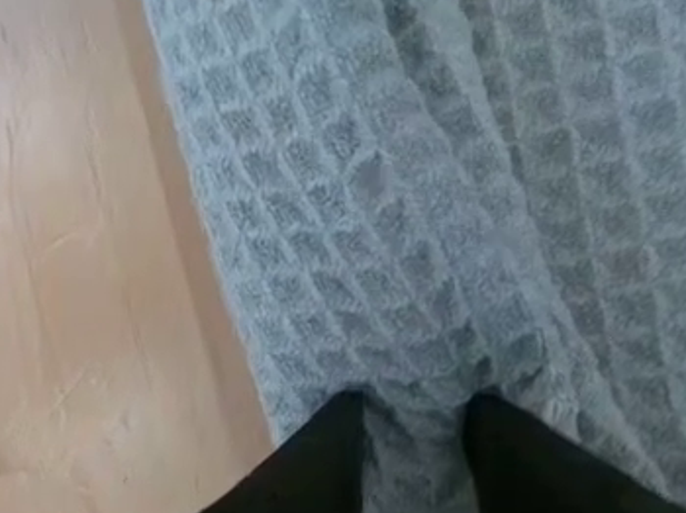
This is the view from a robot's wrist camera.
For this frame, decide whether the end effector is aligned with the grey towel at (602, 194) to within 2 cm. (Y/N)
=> N
